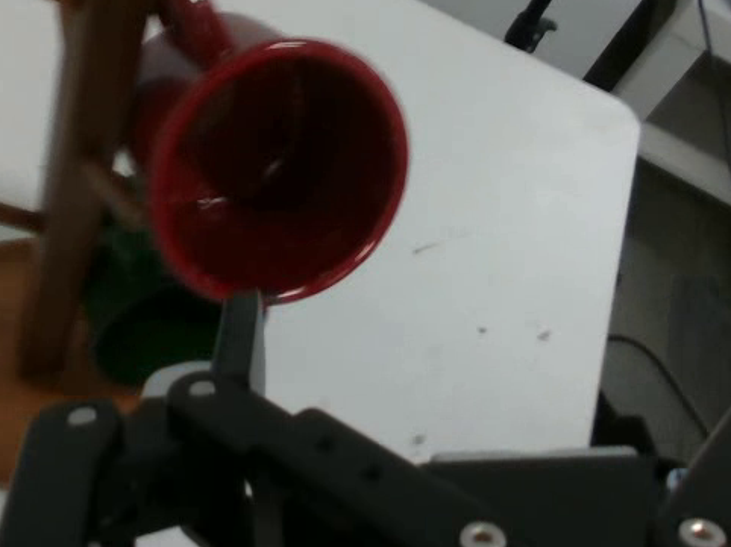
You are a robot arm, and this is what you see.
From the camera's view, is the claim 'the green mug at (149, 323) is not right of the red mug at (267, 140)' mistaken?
no
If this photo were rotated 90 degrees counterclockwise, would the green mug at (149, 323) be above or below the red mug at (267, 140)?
below
